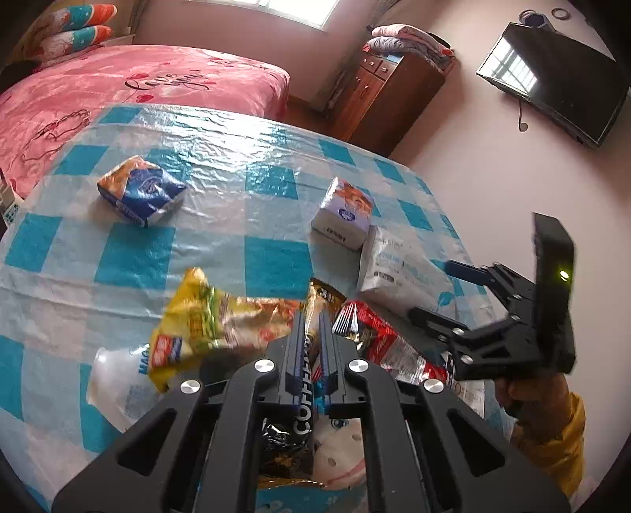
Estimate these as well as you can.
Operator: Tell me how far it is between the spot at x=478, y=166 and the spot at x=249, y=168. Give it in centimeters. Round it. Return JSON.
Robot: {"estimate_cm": 100}
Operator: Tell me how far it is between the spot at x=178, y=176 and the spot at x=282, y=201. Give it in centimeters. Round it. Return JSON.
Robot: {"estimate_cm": 11}
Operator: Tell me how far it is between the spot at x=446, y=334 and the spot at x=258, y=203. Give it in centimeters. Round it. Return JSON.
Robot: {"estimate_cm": 20}
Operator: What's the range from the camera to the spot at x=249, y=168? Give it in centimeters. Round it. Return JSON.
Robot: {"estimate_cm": 25}
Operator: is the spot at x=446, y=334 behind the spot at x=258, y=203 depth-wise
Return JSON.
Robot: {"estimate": false}
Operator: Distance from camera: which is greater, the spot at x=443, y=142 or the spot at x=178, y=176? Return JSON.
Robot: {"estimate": "spot at x=443, y=142"}
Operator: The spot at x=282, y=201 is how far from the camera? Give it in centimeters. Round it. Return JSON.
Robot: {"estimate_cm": 24}
